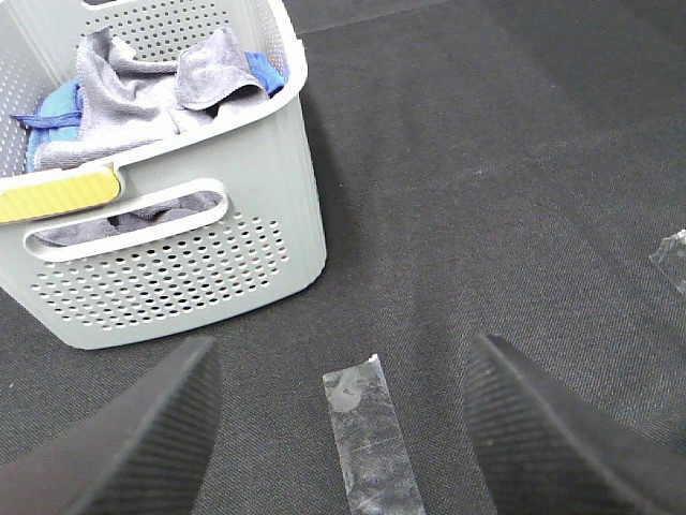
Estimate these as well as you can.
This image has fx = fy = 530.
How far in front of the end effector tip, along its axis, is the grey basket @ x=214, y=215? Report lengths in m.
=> 0.218
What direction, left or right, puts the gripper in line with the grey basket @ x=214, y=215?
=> left
